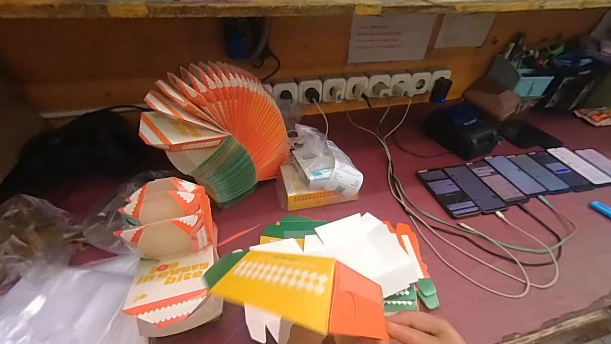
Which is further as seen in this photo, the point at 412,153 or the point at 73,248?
the point at 412,153

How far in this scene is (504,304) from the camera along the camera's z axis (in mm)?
494

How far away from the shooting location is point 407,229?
23.58 inches

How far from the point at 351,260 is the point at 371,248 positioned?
0.157 feet

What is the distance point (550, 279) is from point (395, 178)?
368 mm

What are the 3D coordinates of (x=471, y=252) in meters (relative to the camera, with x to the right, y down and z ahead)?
(0.356, 0.172, 0.579)

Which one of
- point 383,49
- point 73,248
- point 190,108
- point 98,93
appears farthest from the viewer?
point 383,49

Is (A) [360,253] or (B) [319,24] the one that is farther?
(B) [319,24]

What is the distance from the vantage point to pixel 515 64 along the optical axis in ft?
3.317

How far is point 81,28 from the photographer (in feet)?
2.185

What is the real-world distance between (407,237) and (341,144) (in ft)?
1.248

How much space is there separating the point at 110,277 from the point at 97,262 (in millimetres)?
86

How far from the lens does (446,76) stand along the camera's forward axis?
1.018 meters

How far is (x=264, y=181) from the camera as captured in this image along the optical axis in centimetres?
68.9

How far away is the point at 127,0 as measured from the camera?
1.200 feet

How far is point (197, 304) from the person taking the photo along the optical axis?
1.128ft

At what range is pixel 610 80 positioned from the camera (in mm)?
1104

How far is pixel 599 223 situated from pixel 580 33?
94.0 centimetres

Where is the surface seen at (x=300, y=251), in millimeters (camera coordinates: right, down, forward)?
(-9, 160, 542)

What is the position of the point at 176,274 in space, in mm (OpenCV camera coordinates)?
(-184, 146, 385)

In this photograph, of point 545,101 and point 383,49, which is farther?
point 545,101

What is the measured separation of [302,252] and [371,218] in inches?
6.52

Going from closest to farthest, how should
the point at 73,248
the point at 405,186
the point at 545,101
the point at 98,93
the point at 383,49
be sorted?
the point at 73,248, the point at 405,186, the point at 98,93, the point at 383,49, the point at 545,101
